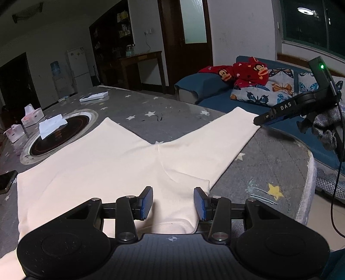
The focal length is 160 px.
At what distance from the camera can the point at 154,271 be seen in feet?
0.140

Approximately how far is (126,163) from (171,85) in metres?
2.523

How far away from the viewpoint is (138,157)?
0.250 metres

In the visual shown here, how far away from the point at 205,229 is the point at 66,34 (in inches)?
208.11

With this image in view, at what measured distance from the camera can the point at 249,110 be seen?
1.083 meters

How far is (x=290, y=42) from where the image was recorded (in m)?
1.260

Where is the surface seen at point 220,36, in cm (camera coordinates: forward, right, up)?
(146.5, 55.7, 135.3)

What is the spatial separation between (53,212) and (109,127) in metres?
0.224

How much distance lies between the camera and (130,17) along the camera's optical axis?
2.149 metres

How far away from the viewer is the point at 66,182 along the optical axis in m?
0.223

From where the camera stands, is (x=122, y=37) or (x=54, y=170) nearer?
(x=54, y=170)

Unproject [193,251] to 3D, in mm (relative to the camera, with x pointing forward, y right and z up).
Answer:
(53, 8, -38)

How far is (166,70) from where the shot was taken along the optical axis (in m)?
2.408

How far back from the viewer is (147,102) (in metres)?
0.488

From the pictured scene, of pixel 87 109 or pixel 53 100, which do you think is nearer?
pixel 87 109

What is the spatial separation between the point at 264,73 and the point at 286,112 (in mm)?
1267
